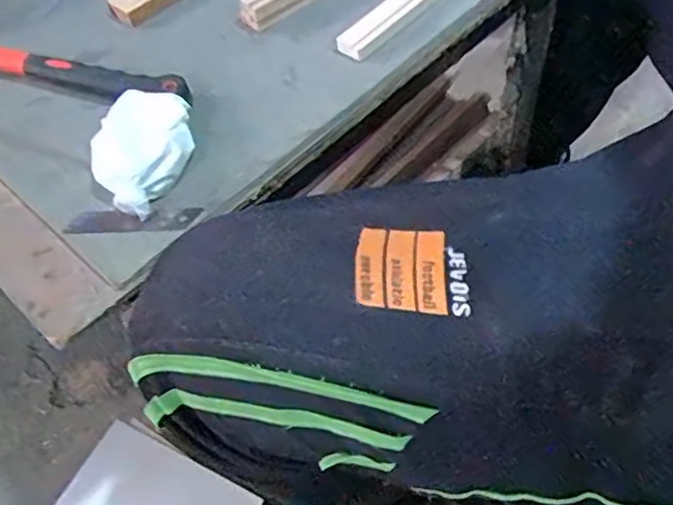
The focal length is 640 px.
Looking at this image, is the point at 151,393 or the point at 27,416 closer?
the point at 151,393

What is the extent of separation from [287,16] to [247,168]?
0.542 ft

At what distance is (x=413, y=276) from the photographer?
0.30 metres

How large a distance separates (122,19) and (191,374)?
1.176 feet

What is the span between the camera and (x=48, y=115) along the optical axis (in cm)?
48.8

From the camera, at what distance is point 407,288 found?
29.7 centimetres

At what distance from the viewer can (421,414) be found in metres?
0.29

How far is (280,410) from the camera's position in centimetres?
31.3

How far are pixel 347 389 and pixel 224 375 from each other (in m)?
0.07

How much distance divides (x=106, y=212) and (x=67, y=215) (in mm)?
29

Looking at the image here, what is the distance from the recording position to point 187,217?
0.41 metres

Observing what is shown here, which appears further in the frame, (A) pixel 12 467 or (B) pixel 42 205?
(A) pixel 12 467

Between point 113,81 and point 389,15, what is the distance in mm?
218

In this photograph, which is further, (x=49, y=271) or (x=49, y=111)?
(x=49, y=111)

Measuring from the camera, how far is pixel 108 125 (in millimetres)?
430

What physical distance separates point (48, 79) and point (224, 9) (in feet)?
0.50

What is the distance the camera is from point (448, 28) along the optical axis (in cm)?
50.2

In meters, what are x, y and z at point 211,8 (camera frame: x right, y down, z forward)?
(-0.106, -0.207, 0.541)

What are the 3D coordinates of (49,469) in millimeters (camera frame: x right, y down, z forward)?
(-377, 284, 837)

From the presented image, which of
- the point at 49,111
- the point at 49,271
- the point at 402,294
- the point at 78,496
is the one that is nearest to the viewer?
the point at 402,294

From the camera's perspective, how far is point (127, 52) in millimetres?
514

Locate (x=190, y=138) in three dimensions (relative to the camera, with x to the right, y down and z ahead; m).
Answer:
(-0.100, -0.078, 0.437)

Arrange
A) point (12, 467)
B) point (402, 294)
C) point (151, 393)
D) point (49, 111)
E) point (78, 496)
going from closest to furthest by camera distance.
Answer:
point (402, 294) → point (151, 393) → point (49, 111) → point (78, 496) → point (12, 467)
